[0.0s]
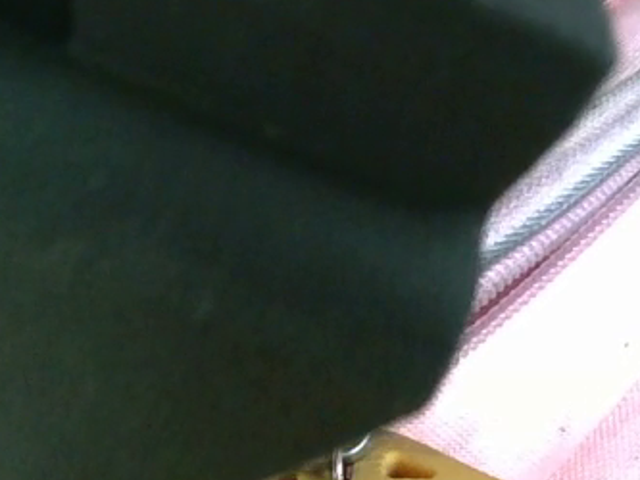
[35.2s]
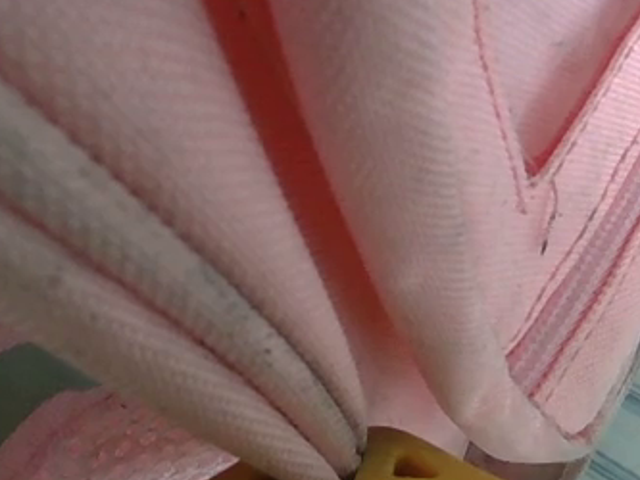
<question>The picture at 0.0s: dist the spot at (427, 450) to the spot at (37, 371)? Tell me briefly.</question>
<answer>Just about 2.3 inches.</answer>
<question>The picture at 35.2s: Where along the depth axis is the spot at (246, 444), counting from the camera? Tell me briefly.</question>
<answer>2.7 inches or so.</answer>
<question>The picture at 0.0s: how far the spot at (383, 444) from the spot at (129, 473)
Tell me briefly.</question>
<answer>Close to 2.0 inches.</answer>
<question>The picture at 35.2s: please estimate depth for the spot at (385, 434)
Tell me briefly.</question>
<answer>That's 3.5 inches.</answer>
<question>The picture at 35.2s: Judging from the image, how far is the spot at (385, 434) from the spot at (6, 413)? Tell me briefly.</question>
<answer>Approximately 1.8 inches.</answer>
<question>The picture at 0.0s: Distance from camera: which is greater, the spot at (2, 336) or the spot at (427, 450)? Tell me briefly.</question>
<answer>The spot at (427, 450), by depth.</answer>
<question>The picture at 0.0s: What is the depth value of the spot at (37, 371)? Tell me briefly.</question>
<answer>The depth is 1.5 inches.</answer>
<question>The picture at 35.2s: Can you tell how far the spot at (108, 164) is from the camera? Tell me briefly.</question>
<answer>2.2 inches from the camera.</answer>
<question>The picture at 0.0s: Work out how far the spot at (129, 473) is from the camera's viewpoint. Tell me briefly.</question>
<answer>The depth is 1.6 inches.</answer>
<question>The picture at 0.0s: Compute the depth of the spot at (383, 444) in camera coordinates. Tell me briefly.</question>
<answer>It's roughly 3.5 inches from the lens.</answer>
